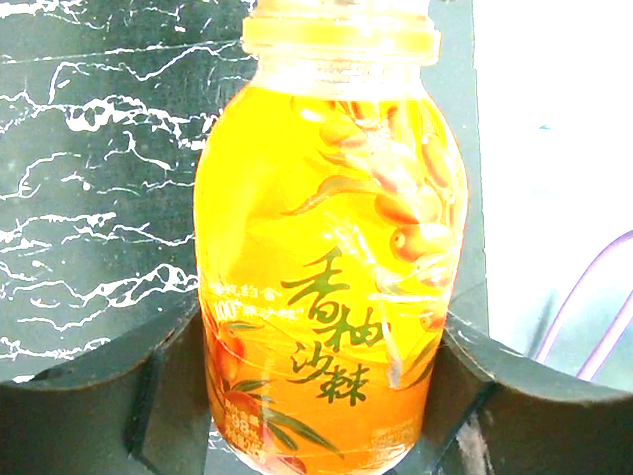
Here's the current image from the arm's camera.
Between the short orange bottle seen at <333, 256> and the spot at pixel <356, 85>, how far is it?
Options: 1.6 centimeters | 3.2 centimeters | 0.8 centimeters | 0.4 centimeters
3.2 centimeters

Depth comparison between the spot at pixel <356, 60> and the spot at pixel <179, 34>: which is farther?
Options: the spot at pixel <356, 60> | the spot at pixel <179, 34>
the spot at pixel <179, 34>

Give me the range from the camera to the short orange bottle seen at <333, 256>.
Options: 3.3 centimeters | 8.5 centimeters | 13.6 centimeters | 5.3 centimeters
8.5 centimeters

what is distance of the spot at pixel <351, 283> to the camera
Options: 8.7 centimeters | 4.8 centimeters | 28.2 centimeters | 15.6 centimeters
8.7 centimeters

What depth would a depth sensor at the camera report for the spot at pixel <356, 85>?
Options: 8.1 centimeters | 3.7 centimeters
8.1 centimeters

